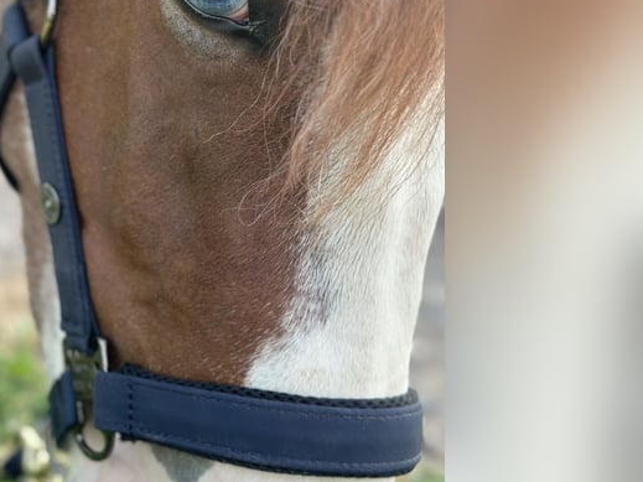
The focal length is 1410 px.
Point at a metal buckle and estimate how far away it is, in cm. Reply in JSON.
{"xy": [86, 394], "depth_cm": 80.0}
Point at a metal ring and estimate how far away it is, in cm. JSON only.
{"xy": [50, 15], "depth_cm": 79.9}
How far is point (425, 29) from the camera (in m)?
0.680
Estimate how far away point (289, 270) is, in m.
0.698
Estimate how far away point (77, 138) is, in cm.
78.5
